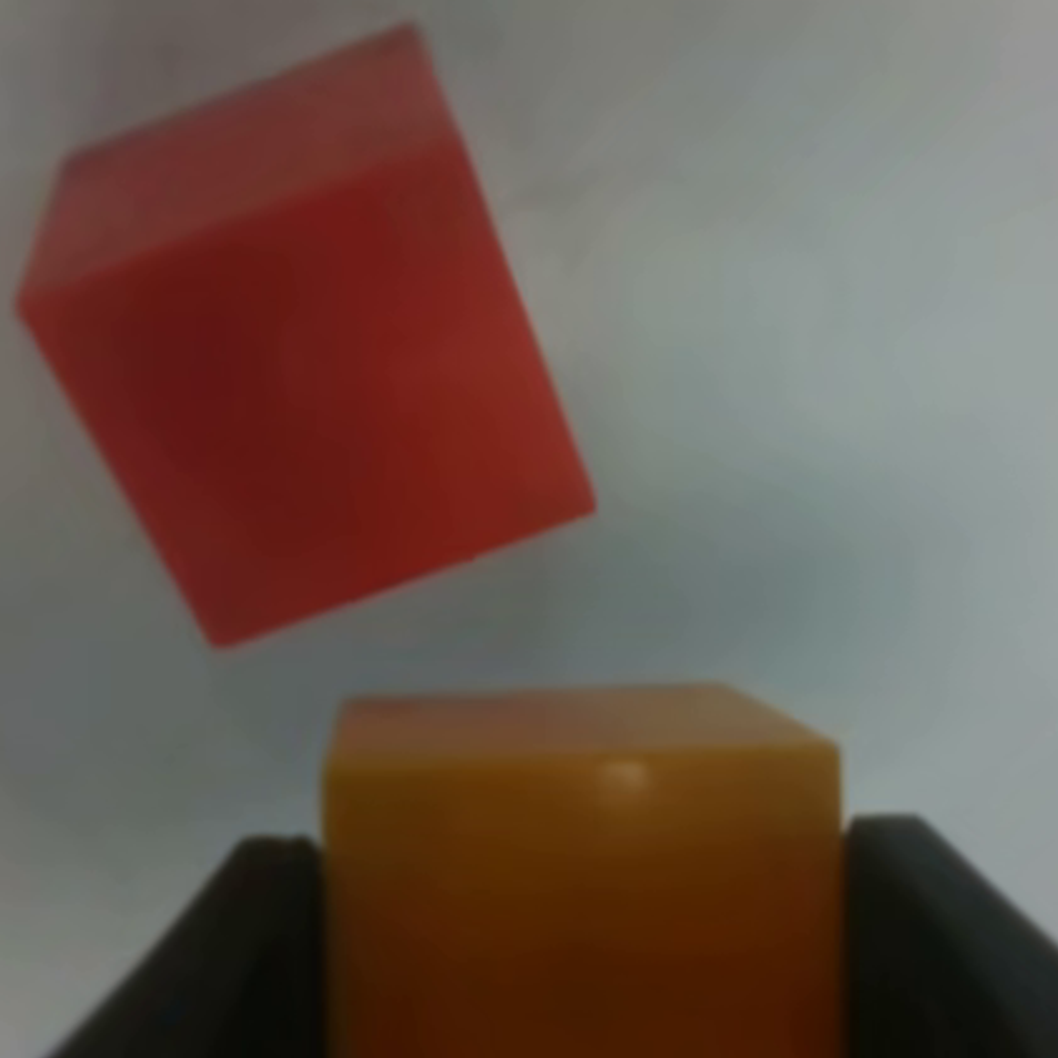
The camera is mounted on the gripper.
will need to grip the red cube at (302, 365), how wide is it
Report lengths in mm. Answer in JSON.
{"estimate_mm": 39}

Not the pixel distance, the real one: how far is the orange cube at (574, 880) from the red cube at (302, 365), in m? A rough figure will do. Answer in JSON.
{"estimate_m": 0.05}

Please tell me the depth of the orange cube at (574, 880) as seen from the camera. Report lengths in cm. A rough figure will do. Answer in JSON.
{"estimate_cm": 12}

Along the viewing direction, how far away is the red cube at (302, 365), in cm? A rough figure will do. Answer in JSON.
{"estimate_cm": 13}

